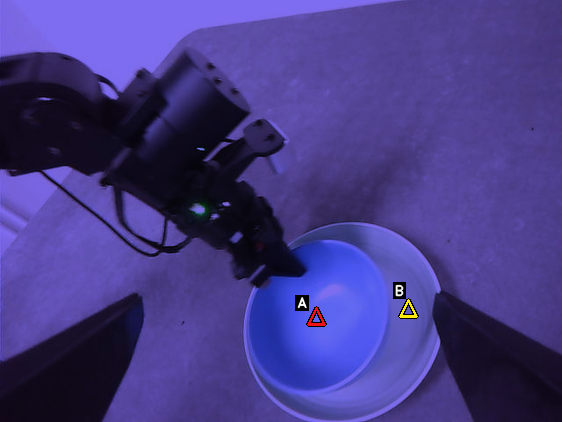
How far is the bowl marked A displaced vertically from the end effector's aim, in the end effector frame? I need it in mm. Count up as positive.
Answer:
-173
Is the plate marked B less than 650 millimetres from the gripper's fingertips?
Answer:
Yep.
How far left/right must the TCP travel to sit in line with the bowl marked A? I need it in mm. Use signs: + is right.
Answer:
28
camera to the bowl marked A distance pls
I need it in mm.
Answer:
400
